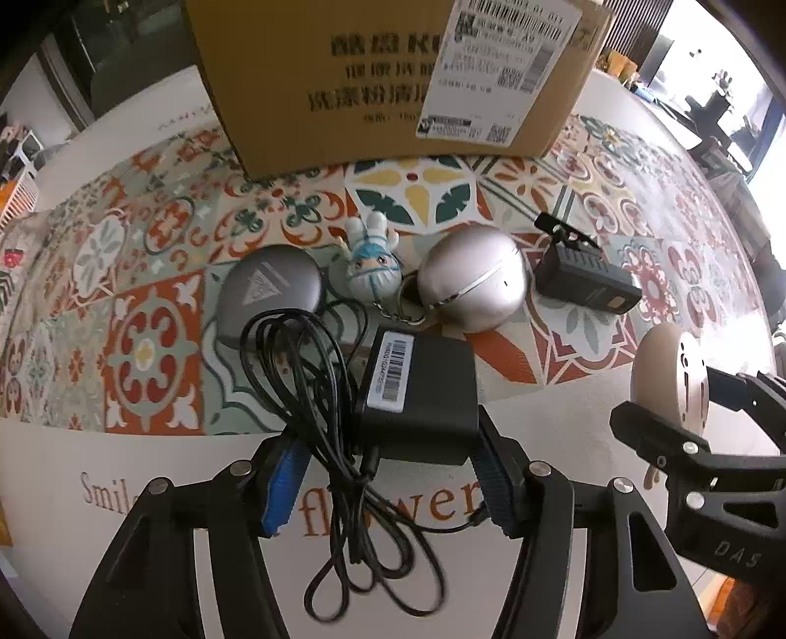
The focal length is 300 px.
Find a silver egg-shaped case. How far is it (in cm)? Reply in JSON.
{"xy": [474, 280], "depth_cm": 13.2}
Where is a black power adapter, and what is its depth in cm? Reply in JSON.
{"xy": [418, 388], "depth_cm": 10.4}
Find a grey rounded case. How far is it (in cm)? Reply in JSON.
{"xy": [270, 290], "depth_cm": 13.0}
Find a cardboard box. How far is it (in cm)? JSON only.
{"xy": [393, 73], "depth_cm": 11.9}
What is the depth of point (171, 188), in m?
0.185
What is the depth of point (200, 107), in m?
0.228
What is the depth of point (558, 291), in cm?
15.7
